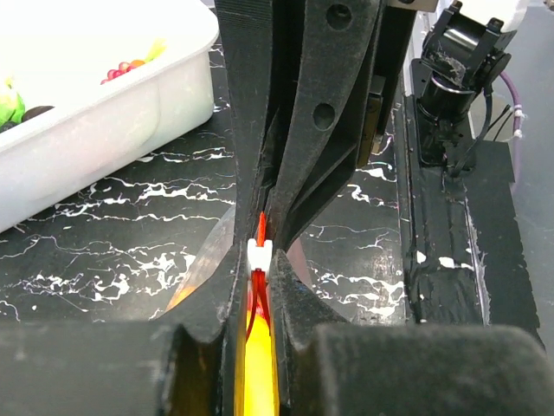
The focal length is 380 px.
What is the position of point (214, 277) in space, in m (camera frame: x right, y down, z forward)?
(-0.019, 0.021, 0.112)

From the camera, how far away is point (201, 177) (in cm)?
49.2

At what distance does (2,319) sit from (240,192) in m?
0.410

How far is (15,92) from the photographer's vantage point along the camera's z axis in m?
0.493

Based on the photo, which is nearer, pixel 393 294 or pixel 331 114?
pixel 331 114

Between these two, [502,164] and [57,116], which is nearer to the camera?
[57,116]

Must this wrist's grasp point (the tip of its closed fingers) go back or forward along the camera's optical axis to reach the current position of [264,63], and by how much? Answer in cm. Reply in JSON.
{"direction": "back", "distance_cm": 1.8}

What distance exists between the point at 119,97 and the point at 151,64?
0.049m

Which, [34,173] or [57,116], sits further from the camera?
[34,173]

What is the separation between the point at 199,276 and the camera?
1.376 ft

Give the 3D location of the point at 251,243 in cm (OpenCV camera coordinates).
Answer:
(-1.0, 1.4, 14.2)

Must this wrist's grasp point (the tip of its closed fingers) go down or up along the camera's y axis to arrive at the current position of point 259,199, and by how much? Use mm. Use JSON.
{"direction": "up", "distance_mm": 24}

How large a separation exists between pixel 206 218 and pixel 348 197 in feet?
0.585

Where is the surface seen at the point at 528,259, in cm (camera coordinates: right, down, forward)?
(28.1, 5.8, 42.4)

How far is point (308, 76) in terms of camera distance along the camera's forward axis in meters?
0.128

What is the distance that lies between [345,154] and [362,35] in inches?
2.38

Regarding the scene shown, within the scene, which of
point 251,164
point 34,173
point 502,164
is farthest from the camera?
point 502,164

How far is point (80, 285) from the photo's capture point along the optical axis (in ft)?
1.387

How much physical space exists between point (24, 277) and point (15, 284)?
0.012m

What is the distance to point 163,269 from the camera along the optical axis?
0.429 meters

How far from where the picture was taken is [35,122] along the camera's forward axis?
0.357 metres

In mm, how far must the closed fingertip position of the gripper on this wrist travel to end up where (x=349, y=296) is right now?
284

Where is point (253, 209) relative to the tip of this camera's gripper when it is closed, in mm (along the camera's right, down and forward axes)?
(-3, -20, 3)

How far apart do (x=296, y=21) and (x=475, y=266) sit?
0.383m

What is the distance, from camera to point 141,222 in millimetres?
462

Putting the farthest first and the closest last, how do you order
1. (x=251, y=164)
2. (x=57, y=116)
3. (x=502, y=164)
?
(x=502, y=164) → (x=57, y=116) → (x=251, y=164)

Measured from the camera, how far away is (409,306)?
40.6 centimetres
